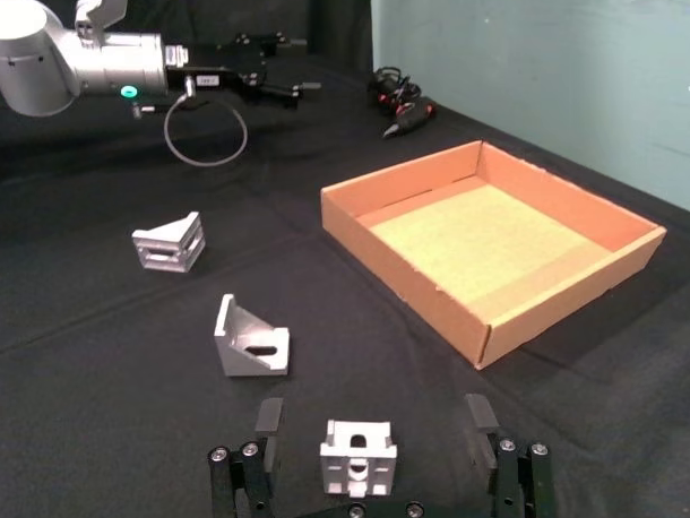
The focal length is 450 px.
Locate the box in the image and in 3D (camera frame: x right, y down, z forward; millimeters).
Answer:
[489,238], at (132, -19, 409)

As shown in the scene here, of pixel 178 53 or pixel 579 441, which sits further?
pixel 178 53

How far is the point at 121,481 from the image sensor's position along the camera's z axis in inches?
9.08

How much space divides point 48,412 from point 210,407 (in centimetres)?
9.6

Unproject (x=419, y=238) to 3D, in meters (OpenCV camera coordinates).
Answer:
(0.067, -0.019, 0.406)

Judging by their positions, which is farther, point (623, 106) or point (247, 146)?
point (623, 106)

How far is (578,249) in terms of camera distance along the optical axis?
0.40m

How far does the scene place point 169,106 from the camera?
46.4 centimetres

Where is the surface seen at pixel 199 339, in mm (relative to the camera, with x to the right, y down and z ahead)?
(-100, 56, 307)

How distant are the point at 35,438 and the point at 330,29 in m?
1.05

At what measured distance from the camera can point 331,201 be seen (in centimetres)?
38.5

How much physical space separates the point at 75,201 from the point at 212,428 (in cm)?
31.8

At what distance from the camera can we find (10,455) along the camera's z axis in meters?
0.24

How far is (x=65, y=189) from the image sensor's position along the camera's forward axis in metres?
0.47

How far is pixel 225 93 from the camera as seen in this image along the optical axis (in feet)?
1.46

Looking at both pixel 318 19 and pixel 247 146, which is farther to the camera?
pixel 318 19

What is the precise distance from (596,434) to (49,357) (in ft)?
1.14

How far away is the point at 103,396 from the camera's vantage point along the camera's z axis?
270 mm
